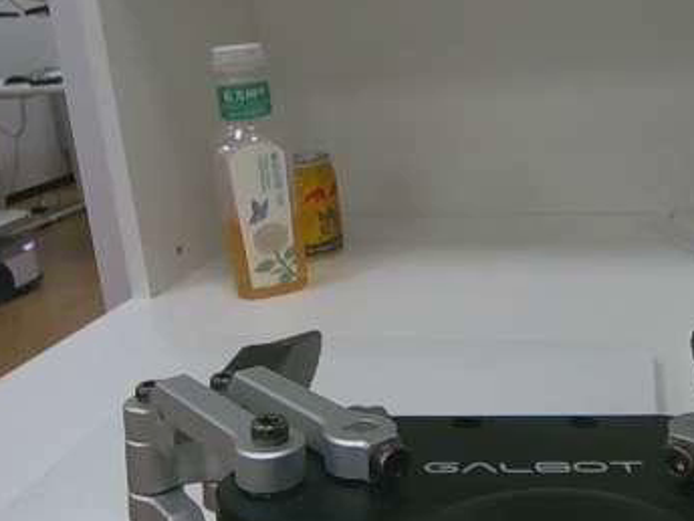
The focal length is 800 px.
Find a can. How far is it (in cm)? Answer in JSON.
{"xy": [313, 168], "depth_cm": 71.2}
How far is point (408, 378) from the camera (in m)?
0.46
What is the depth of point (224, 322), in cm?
60.3
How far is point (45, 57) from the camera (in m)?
4.21
